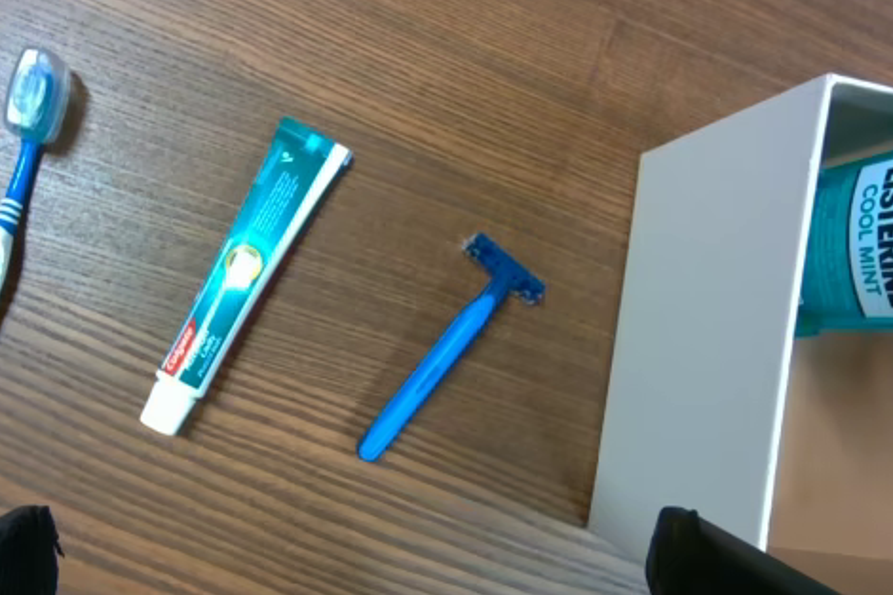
To centre the toothpaste tube, which direction would be counterproductive to pan, right or left?
Answer:
right
To spot the toothpaste tube near the beginning of an edge-to-edge sweep of the photo, should the sweep begin at the right or left edge?
Answer:
left
